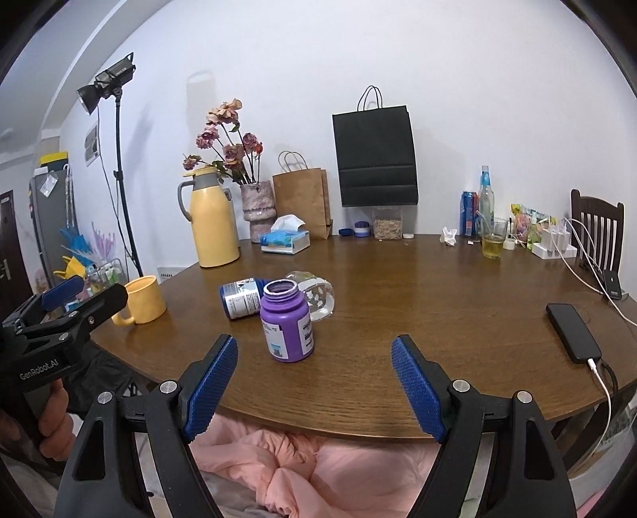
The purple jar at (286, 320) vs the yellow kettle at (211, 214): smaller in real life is the purple jar.
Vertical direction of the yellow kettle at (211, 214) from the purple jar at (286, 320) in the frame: up
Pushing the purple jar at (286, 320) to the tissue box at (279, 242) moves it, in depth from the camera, farther
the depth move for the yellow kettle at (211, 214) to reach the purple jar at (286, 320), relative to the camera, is closer
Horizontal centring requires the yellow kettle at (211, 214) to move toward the right.
